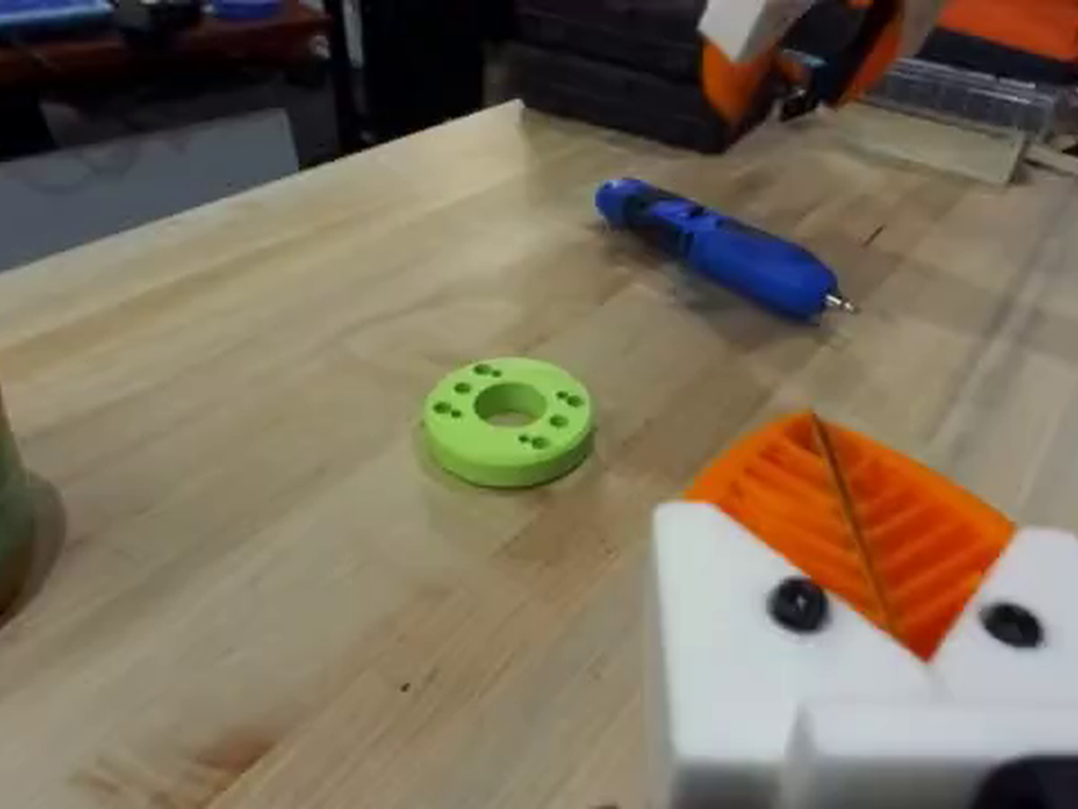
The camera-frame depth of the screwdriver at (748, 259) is 0.548 meters.
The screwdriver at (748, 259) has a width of 0.042 meters.
